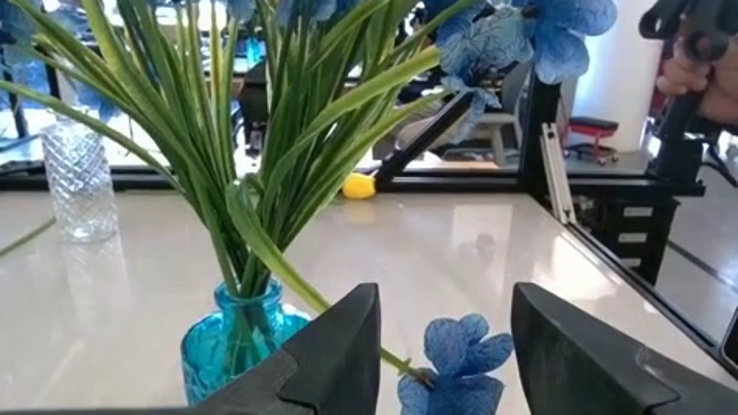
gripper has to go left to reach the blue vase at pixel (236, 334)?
yes

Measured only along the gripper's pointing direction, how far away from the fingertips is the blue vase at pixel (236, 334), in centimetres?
10.1

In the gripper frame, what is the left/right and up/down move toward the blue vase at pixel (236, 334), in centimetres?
8.5 to the left / 7.2 down

